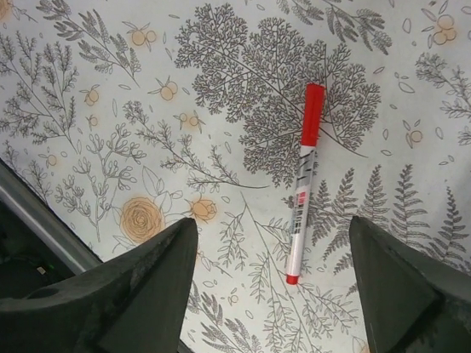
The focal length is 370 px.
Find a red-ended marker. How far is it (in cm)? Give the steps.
Location: (314, 89)
Endpoints: (293, 284), (316, 84)
Apparent span = √((316 - 293)² + (284 - 84)²) = 201 px
Physical span ≈ 14.1 cm
Depth = focal length × physical span / apparent span = 370 × 14.1 / 201 = 26.0 cm
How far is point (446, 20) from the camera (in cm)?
22.7
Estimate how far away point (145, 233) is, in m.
0.30
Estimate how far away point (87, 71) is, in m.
0.29
